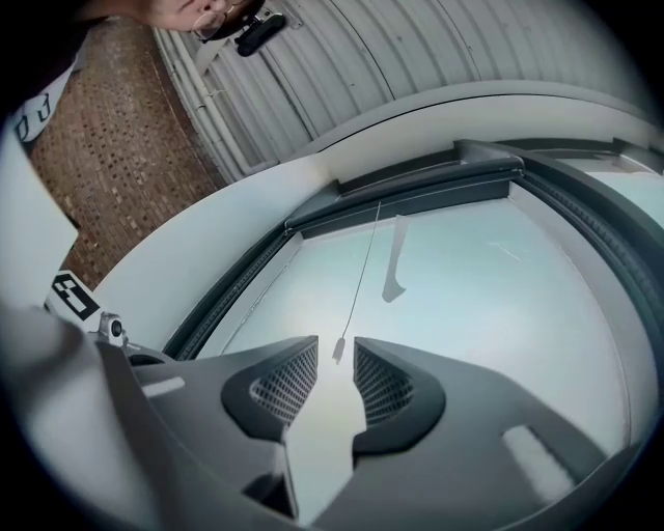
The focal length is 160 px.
<question>camera to the point at (426,295) longer than camera to the point at (457,299)?</question>
<answer>Yep</answer>
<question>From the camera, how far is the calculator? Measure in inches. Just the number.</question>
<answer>Not in the image</answer>
<question>I'm wondering how far the point at (462,151) is from the point at (211,179). Measure in inches. Just the number.</question>
<answer>81.8</answer>
<question>Where in the image do you see the weight, and how far from the camera (in inches)?</question>
<answer>(336,350), 8.8 inches</answer>
